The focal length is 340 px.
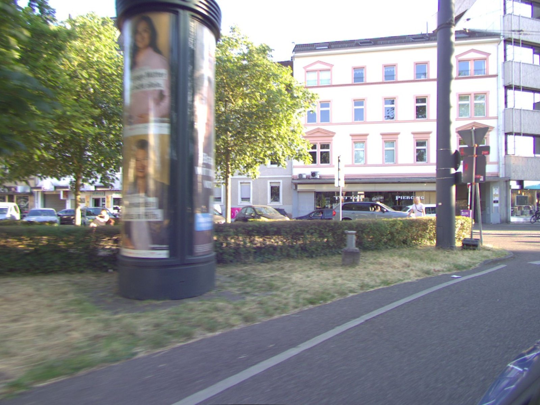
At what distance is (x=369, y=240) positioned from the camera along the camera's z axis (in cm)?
961

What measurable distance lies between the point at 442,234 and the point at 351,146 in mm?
22797

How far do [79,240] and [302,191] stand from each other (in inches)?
1055

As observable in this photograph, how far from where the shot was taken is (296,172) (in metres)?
32.0

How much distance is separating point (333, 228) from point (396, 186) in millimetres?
24021

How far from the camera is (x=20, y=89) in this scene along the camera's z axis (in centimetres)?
394

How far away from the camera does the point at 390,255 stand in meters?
8.35

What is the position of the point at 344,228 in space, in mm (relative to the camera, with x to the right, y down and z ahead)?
(1971, 677, 9036)

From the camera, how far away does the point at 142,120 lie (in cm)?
470

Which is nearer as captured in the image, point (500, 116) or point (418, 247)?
point (418, 247)

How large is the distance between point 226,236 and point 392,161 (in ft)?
90.2

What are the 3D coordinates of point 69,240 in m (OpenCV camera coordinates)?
(-3.74, 0.67, 6.03)

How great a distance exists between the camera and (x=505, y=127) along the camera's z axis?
29861mm

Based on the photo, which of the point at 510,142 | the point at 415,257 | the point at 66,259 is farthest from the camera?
the point at 510,142

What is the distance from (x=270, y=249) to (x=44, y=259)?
4.53 meters

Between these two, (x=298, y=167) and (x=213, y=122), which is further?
(x=298, y=167)

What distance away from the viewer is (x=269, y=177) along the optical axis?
32263 millimetres

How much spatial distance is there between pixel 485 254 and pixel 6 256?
1071 centimetres

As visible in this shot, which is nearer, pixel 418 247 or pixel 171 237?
pixel 171 237

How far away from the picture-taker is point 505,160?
29844 millimetres

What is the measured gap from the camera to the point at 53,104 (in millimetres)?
4241

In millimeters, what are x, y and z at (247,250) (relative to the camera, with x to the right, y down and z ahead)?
(-520, 1072, 7701)

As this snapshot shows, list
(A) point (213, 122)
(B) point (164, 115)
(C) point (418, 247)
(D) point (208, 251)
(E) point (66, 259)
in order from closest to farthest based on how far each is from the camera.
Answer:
(B) point (164, 115) → (A) point (213, 122) → (E) point (66, 259) → (D) point (208, 251) → (C) point (418, 247)
